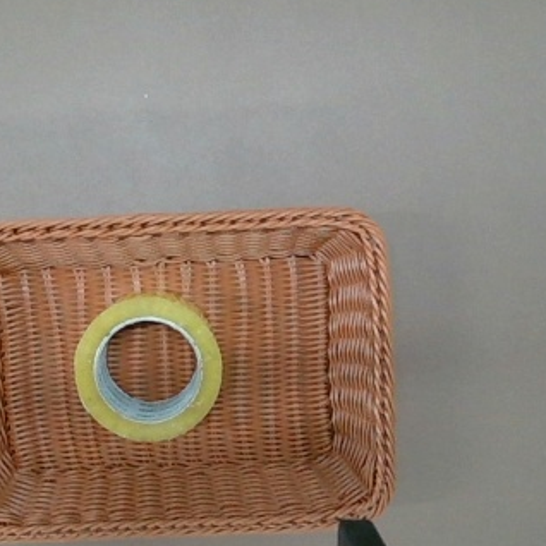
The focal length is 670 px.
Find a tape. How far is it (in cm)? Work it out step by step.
Pixel: (148, 366)
Edge pixels: (74, 367), (222, 367)
Apparent size = 222 − 74 = 148 px
Actual size ≈ 11.6 cm
Distance = focal length × actual size ÷ apparent size = 670 × 11.6 ÷ 148 = 52.5 cm
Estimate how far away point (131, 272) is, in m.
0.56
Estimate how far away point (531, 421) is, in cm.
57.1
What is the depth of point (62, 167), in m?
0.56
